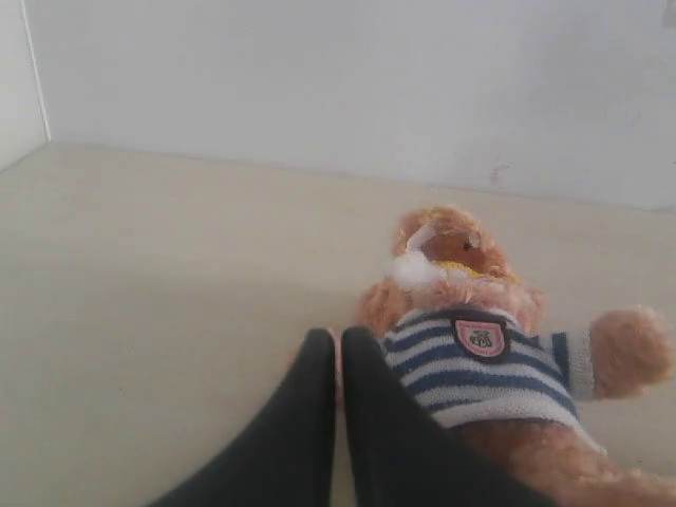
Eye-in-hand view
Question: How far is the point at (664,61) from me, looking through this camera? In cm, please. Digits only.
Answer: 51.5

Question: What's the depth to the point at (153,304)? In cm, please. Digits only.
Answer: 36.8

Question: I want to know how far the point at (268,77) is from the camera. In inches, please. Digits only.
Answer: 21.7

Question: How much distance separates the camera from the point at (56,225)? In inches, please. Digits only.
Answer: 17.5

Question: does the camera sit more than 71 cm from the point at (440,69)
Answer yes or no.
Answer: no

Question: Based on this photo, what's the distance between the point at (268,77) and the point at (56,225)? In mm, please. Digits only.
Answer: 252

